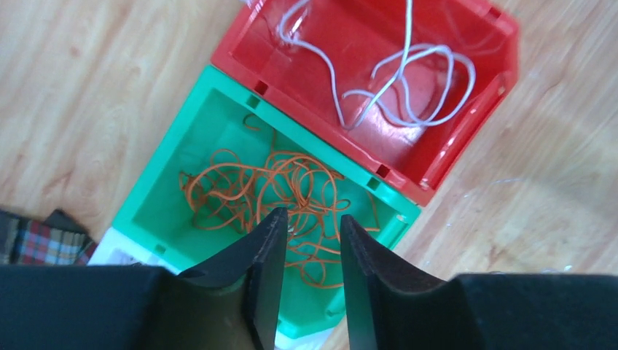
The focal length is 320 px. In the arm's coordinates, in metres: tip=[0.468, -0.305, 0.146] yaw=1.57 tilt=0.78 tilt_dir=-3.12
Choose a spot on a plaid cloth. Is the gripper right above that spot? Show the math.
Plaid cloth: pixel (37, 243)
Going straight down, the gripper lands at: (318, 186)
Offset right in the image ≈ -0.243 m
Offset up in the image ≈ -0.054 m
Image right, in the arm's axes = (cos(yaw), sin(yaw)) = (cos(1.57), sin(1.57)) = (0.001, 1.000)
Image up, in the arm's axes = (-sin(yaw), cos(yaw)) = (-1.000, 0.001)
Move = offset right × image right + offset up × image up = -0.243 × (0.001, 1.000) + (-0.054) × (-1.000, 0.001) = (0.054, -0.243) m
Target = tip + move = (0.468, -0.305) + (0.054, -0.243) = (0.522, -0.548) m
Distance to move = √(0.054² + (-0.243)²) = 0.249 m
Lined up (within 0.02 m)? 0.249 ≥ 0.02, so no
